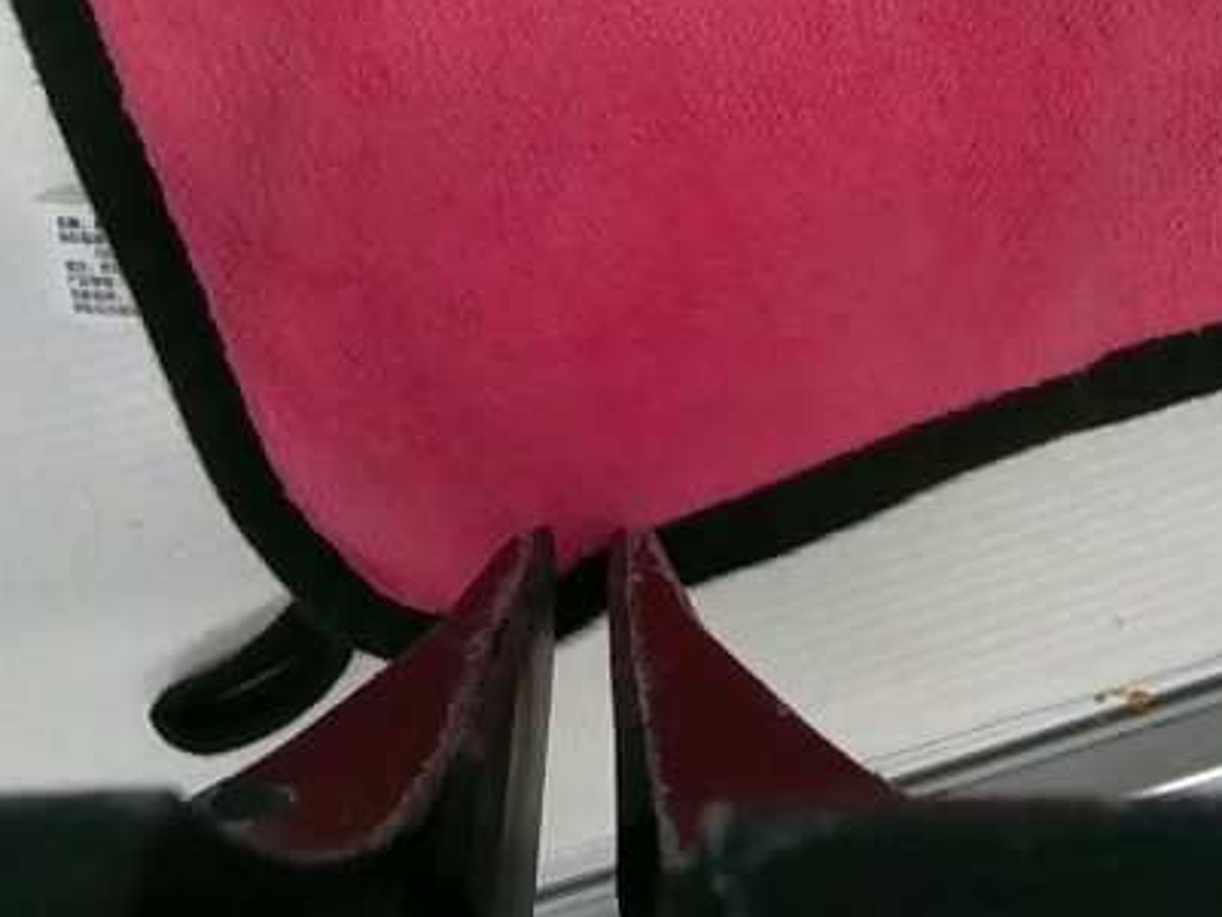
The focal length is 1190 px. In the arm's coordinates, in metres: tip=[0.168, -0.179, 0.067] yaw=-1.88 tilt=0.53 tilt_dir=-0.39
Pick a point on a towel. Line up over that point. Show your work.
Towel: pixel (714, 77)
Where the gripper would land: (583, 429)
Gap right in the picture ≈ 0.019 m
Gap up in the picture ≈ 0.052 m
Picture right, in the arm's axes = (cos(yaw), sin(yaw)) = (cos(-1.88), sin(-1.88)) = (-0.304, -0.953)
Picture up, in the arm's axes = (-sin(yaw), cos(yaw)) = (0.953, -0.304)
Move = gap right × picture right + gap up × picture up = 0.019 × (-0.304, -0.953) + 0.052 × (0.953, -0.304) = (0.044, -0.034) m
Target = tip + move = (0.168, -0.179) + (0.044, -0.034) = (0.212, -0.213) m
Distance to move = √(0.044² + (-0.034)²) = 0.056 m
Lined up to begin with (within 0.02 m)? 0.056 ≥ 0.02, so no
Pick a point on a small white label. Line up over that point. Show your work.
Small white label: pixel (86, 284)
Where the gripper would land: (583, 429)
Gap right in the picture ≈ -0.080 m
Gap up in the picture ≈ 0.018 m
Picture right, in the arm's axes = (cos(yaw), sin(yaw)) = (cos(-1.88), sin(-1.88)) = (-0.304, -0.953)
Picture up, in the arm's axes = (-sin(yaw), cos(yaw)) = (0.953, -0.304)
Move = gap right × picture right + gap up × picture up = -0.080 × (-0.304, -0.953) + 0.018 × (0.953, -0.304) = (0.041, 0.071) m
Target = tip + move = (0.168, -0.179) + (0.041, 0.071) = (0.209, -0.108) m
Distance to move = √(0.041² + 0.071²) = 0.082 m
Lined up to begin with (within 0.02 m)? 0.082 ≥ 0.02, so no
